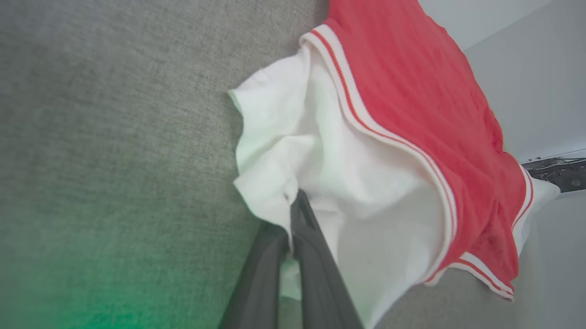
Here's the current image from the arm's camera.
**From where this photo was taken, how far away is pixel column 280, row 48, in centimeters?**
10.7

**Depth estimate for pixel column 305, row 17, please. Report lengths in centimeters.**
12.1

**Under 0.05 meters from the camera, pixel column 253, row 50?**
no

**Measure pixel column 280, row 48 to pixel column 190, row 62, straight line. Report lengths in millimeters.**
45

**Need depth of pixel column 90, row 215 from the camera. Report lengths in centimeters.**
5.9

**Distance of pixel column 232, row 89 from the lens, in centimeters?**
8.7

